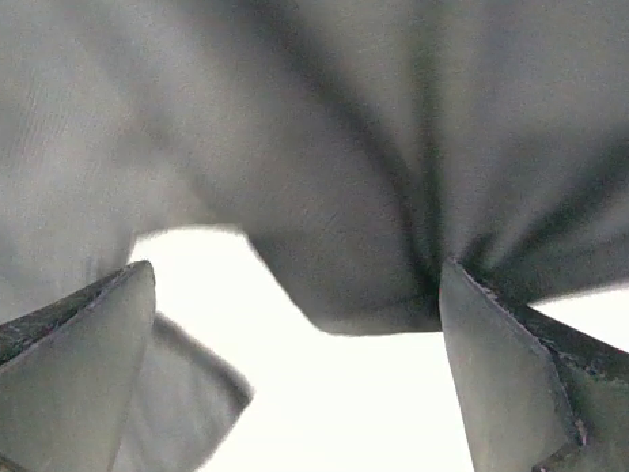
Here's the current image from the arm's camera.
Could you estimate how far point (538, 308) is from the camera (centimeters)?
14.6 cm or so.
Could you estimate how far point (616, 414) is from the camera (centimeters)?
6.2 cm or so.
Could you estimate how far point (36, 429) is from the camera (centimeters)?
8.8 cm or so.
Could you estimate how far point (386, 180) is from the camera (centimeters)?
14.5 cm or so.
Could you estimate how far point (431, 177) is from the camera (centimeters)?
14.0 cm or so.
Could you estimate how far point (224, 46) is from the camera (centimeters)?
14.1 cm or so.
